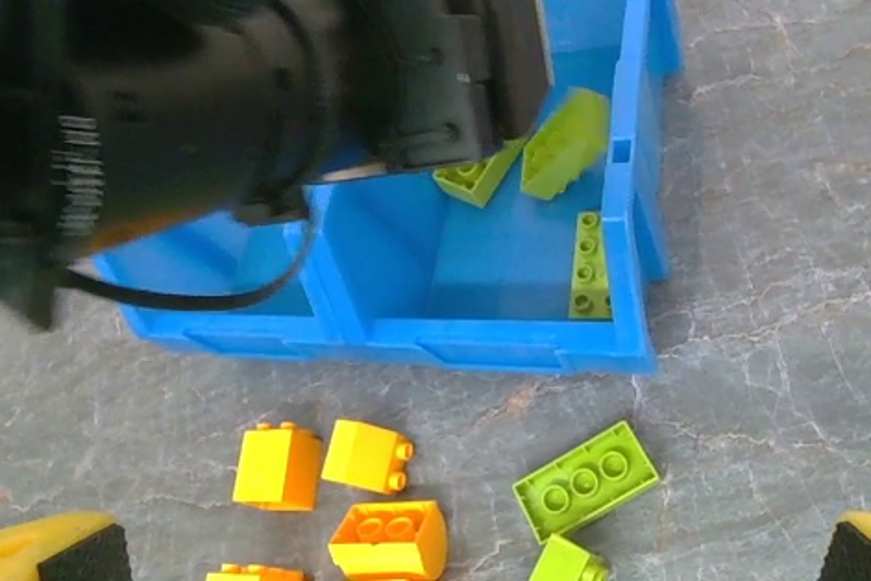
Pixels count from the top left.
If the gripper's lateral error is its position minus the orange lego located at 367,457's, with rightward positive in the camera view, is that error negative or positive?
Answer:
positive
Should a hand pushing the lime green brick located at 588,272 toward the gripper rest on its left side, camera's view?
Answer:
no
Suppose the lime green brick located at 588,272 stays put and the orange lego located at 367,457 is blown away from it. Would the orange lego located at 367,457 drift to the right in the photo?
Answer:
no
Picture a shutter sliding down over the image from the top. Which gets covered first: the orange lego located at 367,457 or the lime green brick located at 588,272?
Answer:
the lime green brick
